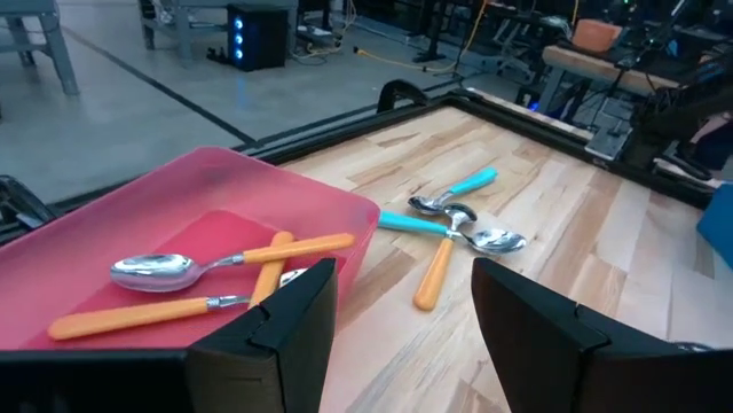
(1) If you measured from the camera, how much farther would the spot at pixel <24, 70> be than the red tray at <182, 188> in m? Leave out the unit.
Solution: 2.08
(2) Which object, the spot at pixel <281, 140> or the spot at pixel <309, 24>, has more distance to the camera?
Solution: spot at pixel <309, 24>
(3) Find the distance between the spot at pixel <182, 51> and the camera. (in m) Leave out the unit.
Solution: 3.10
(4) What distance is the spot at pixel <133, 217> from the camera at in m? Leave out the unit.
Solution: 0.30
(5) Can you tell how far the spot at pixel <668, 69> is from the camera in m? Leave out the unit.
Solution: 1.87
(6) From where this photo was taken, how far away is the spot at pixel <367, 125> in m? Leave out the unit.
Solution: 0.60
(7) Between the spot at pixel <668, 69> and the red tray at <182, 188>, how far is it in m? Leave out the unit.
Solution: 2.38
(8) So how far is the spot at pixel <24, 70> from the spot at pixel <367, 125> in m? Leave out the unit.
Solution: 3.02
